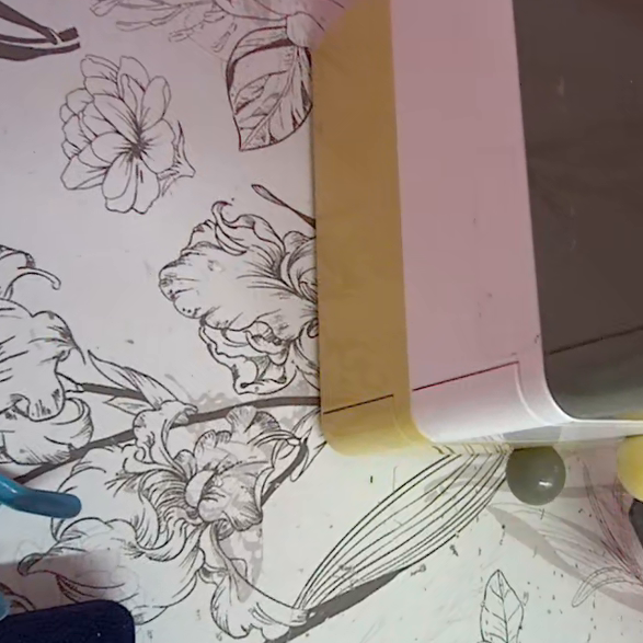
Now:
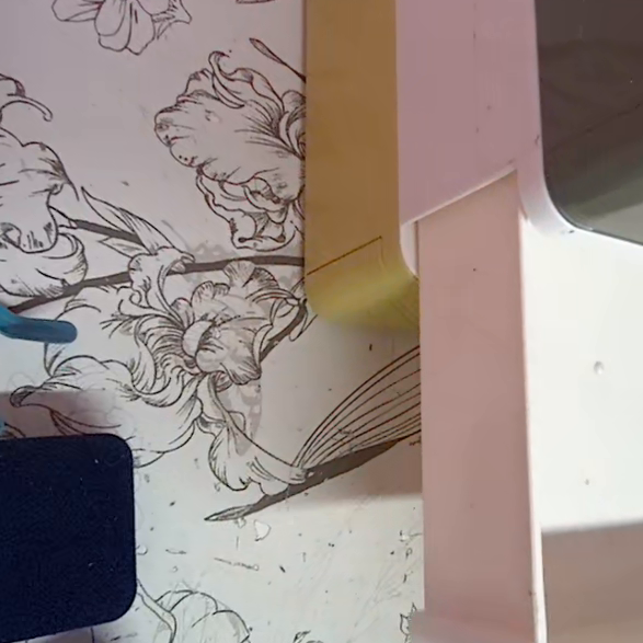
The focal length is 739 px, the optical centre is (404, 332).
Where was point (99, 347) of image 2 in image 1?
[103, 508]
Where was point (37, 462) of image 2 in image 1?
[43, 638]
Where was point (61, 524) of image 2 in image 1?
out of view
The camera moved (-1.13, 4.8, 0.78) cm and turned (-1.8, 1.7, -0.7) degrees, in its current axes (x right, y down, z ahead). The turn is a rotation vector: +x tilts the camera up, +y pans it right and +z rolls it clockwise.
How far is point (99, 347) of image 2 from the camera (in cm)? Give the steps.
Same point in image 1: (103, 508)
Lens distortion: small, but non-square pixels can throw off triangulation
Estimated depth ≈ 27.6 cm
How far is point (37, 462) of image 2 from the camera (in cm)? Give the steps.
Same point in image 1: (43, 638)
Lens distortion: small, but non-square pixels can throw off triangulation
Estimated depth ≈ 24.0 cm
